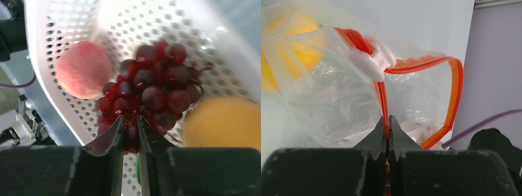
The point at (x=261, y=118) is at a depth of 0.229 m.
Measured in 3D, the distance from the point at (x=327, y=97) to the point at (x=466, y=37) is 0.677 m.
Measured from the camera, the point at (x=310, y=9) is 0.251 m away.
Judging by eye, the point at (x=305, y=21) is 0.250 m from the camera.
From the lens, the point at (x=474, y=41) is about 0.817 m away.
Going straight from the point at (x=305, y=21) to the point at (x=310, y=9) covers 0.020 m.
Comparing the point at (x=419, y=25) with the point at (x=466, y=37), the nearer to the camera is the point at (x=419, y=25).
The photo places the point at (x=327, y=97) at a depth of 0.299 m.
